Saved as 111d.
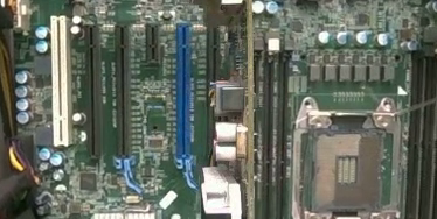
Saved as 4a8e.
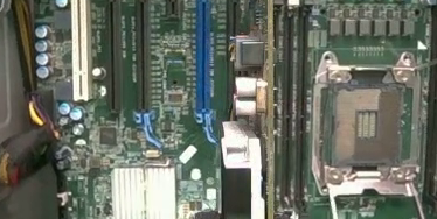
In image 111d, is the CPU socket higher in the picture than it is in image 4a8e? No.
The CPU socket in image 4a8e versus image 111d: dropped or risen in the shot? Risen.
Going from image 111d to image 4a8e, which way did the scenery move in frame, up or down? Up.
